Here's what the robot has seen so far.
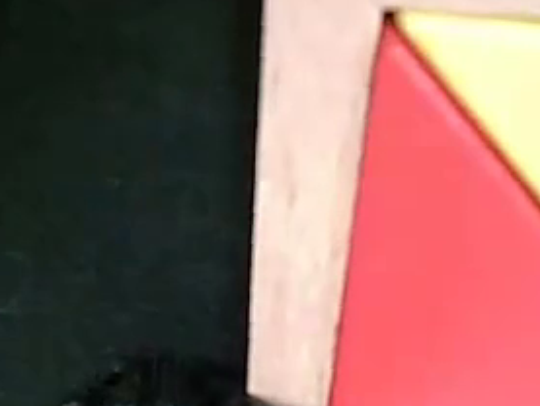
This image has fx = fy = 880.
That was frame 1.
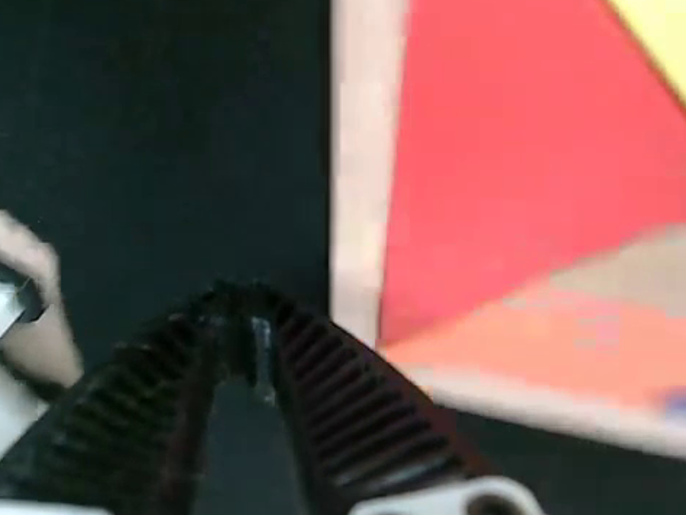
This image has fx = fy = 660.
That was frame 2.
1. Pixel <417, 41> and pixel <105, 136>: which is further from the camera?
pixel <105, 136>
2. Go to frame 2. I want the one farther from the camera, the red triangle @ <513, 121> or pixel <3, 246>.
pixel <3, 246>
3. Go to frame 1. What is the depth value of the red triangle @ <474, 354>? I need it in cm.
11.4
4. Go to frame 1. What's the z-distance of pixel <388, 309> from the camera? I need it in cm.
11.2
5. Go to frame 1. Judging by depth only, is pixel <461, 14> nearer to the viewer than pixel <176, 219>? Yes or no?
yes
